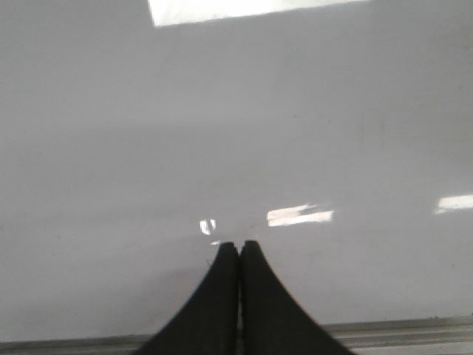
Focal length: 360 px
(1) How far does the arm still need to advance before the fingertips are even with the board at column 222, row 133? In cm, please. Number only.
Solution: 5.1
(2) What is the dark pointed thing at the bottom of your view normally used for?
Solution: Probably gripping objects, as it looks like my gripper.
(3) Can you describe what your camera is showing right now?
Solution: Most of the view is a smooth, shiny, pale grey surface with a few bright reflections on it. A dark, pointed shape pokes up from the bottom edge near the middle, probably part of my gripper. Along the bottom there is a narrow strip that looks like a metallic edge or rail.
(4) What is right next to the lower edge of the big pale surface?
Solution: A narrow, metallic-looking strip runs along just below the pale surface.
(5) L/R offset to the board at column 222, row 133 from the tips? In cm, please. Number only. Count right as positive.
Solution: -0.7
